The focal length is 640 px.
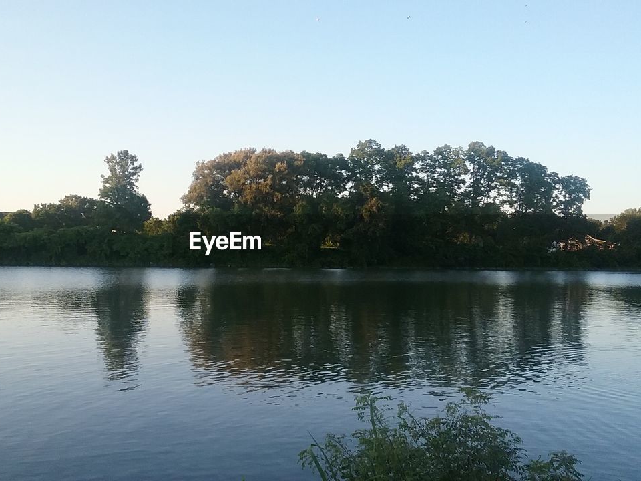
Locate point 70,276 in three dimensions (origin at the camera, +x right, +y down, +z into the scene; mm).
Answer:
(-27059, 3953, 68938)

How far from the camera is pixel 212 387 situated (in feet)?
62.4

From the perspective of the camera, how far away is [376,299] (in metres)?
46.7

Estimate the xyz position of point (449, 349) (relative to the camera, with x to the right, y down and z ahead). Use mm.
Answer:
(5269, 4459, 26630)

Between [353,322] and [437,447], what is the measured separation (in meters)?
23.7

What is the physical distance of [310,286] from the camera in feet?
189

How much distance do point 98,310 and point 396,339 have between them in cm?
1889

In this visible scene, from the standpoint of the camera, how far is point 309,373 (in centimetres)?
2136

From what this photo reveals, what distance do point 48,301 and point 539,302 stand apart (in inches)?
1360

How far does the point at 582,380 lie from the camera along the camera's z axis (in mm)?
21323

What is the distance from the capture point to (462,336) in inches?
1189

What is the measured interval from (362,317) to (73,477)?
25.0 meters

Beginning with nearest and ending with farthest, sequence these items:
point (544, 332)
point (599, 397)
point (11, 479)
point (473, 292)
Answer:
point (11, 479) < point (599, 397) < point (544, 332) < point (473, 292)

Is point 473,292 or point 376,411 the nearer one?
point 376,411

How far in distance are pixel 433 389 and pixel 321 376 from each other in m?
3.72

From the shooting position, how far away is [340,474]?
1098 centimetres

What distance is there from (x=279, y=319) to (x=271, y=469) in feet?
71.6

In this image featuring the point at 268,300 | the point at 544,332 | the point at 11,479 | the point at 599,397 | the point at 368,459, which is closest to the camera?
the point at 368,459

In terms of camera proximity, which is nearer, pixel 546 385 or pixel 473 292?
pixel 546 385

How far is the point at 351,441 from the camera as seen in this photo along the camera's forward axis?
13.9 m

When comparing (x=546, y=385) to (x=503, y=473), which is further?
(x=546, y=385)

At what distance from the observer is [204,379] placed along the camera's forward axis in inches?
789

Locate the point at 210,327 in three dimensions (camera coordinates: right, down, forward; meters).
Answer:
(-5.40, 4.25, 31.50)
